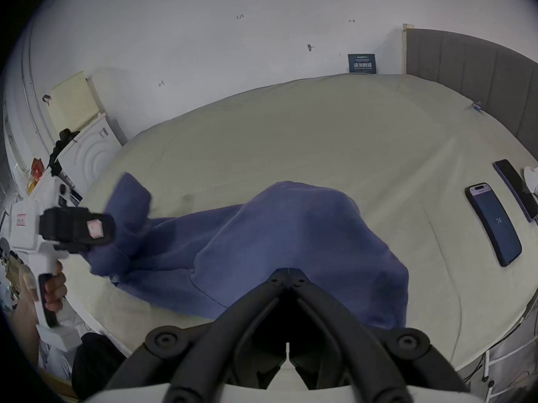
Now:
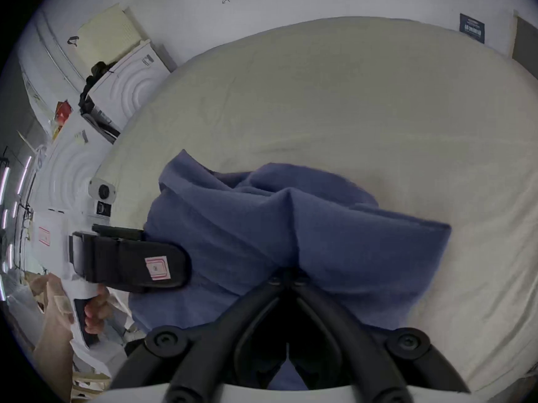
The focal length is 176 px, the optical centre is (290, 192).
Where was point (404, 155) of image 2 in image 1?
[199, 201]
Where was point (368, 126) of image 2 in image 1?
[191, 189]
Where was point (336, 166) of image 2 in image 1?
[171, 213]
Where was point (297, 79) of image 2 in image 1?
[177, 164]
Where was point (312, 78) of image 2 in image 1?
[183, 163]
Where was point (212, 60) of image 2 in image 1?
[148, 141]
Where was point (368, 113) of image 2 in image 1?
[195, 181]
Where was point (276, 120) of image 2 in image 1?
[159, 193]
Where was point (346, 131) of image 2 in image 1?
[181, 195]
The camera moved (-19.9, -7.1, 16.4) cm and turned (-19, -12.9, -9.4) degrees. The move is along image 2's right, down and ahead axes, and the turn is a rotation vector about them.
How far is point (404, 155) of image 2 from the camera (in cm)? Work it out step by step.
Match in image 1: (199, 201)
Lens distortion: too large to triangulate
Depth by eye ≈ 14.4 cm
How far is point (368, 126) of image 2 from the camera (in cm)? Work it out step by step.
Match in image 1: (191, 189)
Lens distortion: too large to triangulate
Depth by eye ≈ 16.9 cm
